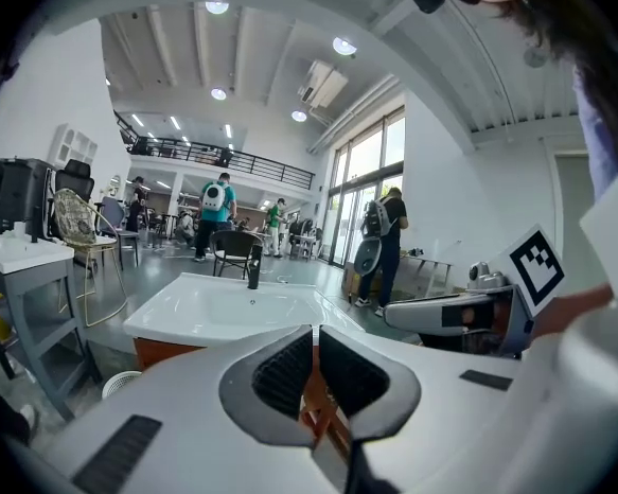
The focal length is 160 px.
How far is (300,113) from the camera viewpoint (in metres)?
4.440

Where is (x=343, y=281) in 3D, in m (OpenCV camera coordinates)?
(0.612, 0.608, 2.746)

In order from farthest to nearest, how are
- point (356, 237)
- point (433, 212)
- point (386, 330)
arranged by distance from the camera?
point (356, 237), point (433, 212), point (386, 330)

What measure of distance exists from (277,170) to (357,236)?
4114mm

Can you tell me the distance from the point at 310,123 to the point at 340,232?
4635 mm

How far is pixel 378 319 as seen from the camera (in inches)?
64.40

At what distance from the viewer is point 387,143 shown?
3.436 meters

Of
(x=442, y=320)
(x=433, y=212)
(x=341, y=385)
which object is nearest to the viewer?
(x=341, y=385)

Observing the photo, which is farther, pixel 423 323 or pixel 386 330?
pixel 386 330

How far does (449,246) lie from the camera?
1.410m

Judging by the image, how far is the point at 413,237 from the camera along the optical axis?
7.735 ft

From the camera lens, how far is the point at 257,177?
5.603 m

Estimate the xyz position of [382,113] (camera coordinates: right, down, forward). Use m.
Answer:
(1.955, -3.642, 3.388)

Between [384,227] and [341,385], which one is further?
[384,227]

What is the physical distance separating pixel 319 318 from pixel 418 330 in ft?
1.322

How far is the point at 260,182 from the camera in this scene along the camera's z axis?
5686 mm

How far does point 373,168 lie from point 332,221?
2.174 meters

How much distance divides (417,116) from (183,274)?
4.149 meters

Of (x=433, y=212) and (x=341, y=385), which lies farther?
(x=433, y=212)

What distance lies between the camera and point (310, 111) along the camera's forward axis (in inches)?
176.43

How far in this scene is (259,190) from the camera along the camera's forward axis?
5973mm

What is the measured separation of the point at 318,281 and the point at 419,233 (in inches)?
74.85

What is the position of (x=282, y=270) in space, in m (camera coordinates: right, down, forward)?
(-0.523, 0.472, 3.130)
